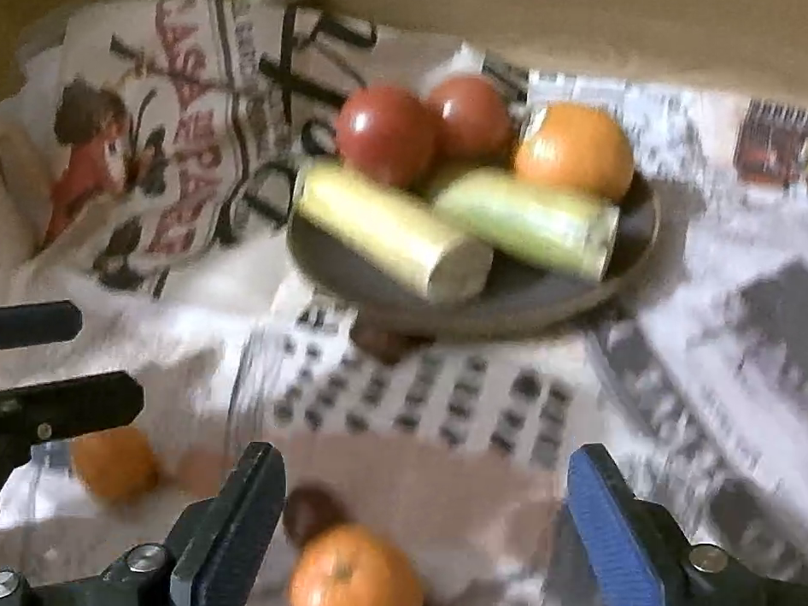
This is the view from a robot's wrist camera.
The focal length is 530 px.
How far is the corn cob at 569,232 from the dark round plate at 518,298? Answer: About 0.038m.
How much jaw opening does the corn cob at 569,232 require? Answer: About 0.033m.
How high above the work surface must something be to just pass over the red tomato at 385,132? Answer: About 0.087m.
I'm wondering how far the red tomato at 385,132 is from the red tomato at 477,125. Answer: About 0.047m.
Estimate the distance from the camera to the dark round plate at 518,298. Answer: About 0.228m.
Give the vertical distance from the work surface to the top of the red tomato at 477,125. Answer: About 0.081m.
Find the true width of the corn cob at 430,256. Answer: About 0.036m.
